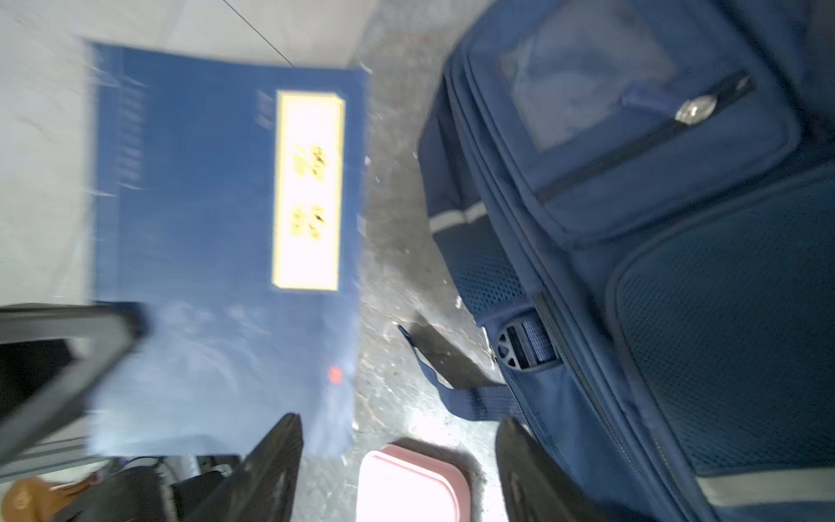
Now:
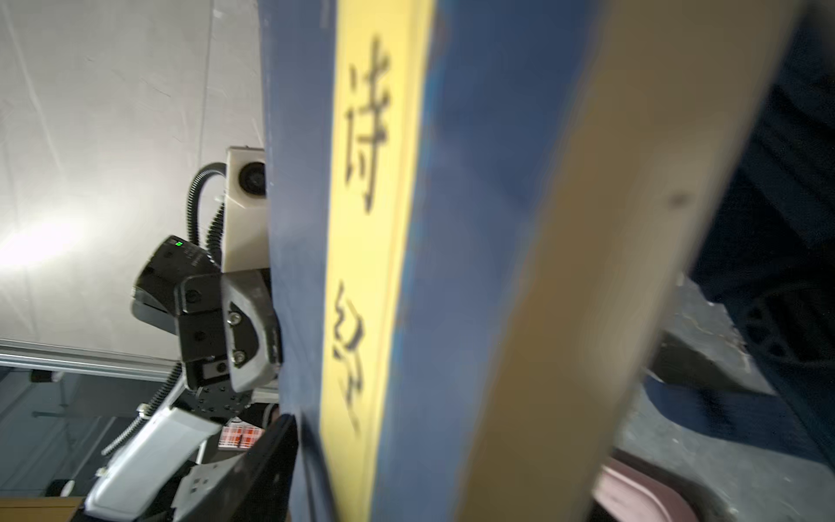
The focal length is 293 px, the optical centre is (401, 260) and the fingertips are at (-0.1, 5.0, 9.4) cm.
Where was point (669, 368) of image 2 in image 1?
[452, 373]
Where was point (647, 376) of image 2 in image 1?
[439, 381]
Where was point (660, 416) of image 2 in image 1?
[446, 411]
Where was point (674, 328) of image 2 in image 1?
[455, 340]
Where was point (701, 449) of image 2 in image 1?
[469, 430]
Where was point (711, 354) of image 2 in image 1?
[475, 359]
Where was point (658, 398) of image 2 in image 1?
[446, 399]
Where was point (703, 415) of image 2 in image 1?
[471, 406]
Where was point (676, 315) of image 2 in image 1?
[456, 330]
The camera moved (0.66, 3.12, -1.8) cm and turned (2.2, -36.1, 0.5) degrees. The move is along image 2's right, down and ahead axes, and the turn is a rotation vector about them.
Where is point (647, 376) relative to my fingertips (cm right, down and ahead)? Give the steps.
Match in image 1: (439, 381)
Lens distortion: small
Corrected for the turn = (439, 381) rotated by (-2.2, 36.1, -0.5) degrees = (685, 442)
Disparity in y = 442 - 376 = 66 px
Pixels from centre = 442 - 260 = 182 px
Depth = (focal length * move down - pixels from centre * move ahead) / disparity = (293 * 3.12 - 182 * (-1.8)) / 66 = (914.16 - (-327.6)) / 66 = 1241.76 / 66 = 18.8 cm
Right of the camera ≈ 15.9 cm
Down from the camera ≈ 7.0 cm
From the fingertips = (right, down, depth) - fingertips = (15.9, 7.0, 18.8) - (-0.1, 5.0, 9.4) = (16.0, 2.0, 9.4) cm
Would closing now pinch that exact spot? no
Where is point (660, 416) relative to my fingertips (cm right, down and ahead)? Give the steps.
Match in image 1: (446, 411)
Lens distortion: small
Corrected for the turn = (446, 411) rotated by (-2.2, 36.1, -0.5) degrees = (700, 489)
Disparity in y = 489 - 416 = 73 px
Pixels from centre = 489 - 260 = 229 px
Depth = (focal length * move down - pixels from centre * move ahead) / disparity = (293 * 3.12 - 229 * (-1.8)) / 73 = (914.16 - (-412.2)) / 73 = 1326.36 / 73 = 18.2 cm
Right of the camera ≈ 16.2 cm
Down from the camera ≈ 9.1 cm
From the fingertips = (right, down, depth) - fingertips = (16.2, 9.1, 18.2) - (-0.1, 5.0, 9.4) = (16.3, 4.1, 8.8) cm
Would closing now pinch that exact spot? no
